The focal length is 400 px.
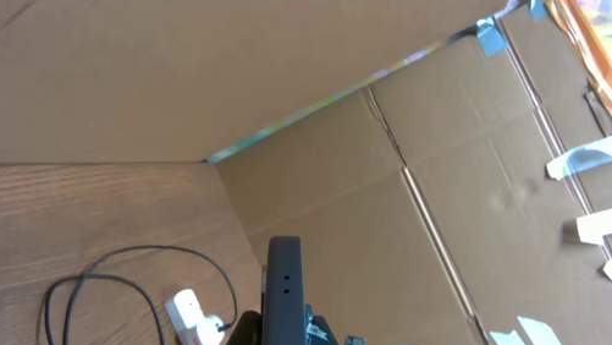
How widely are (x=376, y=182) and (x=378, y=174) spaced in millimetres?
21

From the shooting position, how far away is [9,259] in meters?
0.446

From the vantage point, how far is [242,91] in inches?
25.97

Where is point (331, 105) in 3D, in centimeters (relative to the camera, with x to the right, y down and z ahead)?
(6.2, -16.2, 98.8)

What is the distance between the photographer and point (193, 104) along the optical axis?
61.4 centimetres

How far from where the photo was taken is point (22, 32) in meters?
0.311

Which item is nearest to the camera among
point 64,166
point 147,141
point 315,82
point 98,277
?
point 98,277

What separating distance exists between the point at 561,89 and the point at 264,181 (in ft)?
2.306

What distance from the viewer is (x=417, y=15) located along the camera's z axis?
27.50 inches

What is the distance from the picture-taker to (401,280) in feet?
3.120

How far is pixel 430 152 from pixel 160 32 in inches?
27.38

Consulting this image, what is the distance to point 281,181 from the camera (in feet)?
3.368

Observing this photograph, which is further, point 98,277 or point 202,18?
point 98,277

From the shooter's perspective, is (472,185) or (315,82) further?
(472,185)

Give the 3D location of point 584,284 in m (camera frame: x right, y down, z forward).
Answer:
(0.602, 0.243, 0.864)

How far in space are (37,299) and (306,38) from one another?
0.488 metres

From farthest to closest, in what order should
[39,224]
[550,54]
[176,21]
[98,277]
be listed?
1. [550,54]
2. [98,277]
3. [39,224]
4. [176,21]

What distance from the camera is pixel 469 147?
914 millimetres

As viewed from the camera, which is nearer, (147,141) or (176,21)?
(176,21)

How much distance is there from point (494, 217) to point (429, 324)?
293 mm

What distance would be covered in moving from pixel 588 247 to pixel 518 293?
0.171 meters

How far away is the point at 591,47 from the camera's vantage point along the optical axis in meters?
0.853

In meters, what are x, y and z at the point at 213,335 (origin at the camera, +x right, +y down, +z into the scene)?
(-0.154, 0.270, 0.639)
